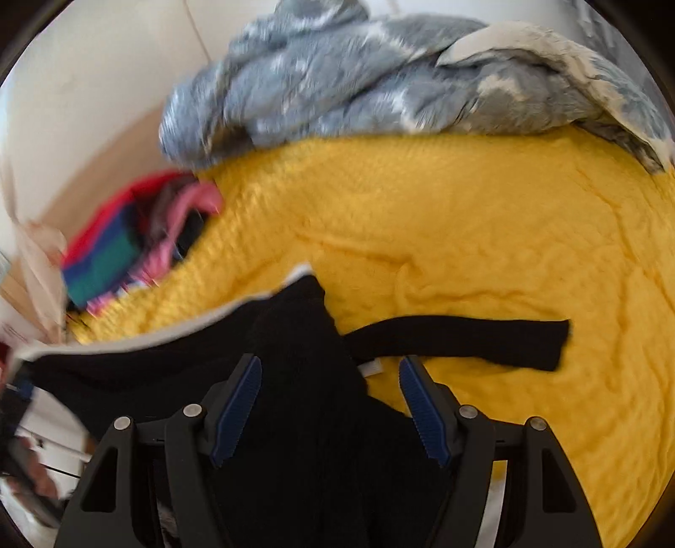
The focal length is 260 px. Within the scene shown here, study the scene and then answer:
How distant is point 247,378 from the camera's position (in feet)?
0.337

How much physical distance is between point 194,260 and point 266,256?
0.527 feet

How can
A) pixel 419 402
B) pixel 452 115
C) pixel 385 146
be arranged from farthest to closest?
pixel 385 146 → pixel 452 115 → pixel 419 402

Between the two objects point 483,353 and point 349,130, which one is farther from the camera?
point 349,130

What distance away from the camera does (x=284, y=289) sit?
0.265 meters

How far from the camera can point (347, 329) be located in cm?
23.0

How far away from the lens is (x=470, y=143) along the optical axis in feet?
1.074

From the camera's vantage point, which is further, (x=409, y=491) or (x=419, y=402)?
(x=409, y=491)

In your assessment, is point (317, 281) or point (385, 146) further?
point (385, 146)

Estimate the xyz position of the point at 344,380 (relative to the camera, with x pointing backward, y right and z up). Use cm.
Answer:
(-18.2, 1.0, -6.5)

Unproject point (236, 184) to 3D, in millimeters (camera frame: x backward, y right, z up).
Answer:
(-521, -209, 239)

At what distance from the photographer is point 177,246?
1.223ft

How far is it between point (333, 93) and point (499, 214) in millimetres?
351

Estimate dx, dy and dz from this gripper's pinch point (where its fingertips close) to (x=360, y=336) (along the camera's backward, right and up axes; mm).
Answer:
(-77, 24, 0)

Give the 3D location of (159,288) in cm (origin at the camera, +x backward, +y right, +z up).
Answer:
(-40.2, -31.3, 0.5)

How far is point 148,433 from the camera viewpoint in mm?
63

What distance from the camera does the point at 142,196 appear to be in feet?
1.109

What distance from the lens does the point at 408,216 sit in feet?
0.938

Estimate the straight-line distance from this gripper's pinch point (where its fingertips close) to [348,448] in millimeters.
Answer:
69

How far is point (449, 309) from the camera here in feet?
0.660

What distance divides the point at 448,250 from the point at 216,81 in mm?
536

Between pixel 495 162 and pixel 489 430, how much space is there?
14.77 inches

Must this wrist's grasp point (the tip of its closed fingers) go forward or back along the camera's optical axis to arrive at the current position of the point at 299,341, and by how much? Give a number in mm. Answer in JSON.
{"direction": "forward", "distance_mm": 79}

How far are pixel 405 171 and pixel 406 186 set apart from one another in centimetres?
4.0

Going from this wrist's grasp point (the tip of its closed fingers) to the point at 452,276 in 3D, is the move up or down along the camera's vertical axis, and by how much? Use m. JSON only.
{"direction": "up", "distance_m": 0.050}

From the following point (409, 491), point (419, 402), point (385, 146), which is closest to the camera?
point (419, 402)

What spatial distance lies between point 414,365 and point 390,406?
0.276 ft
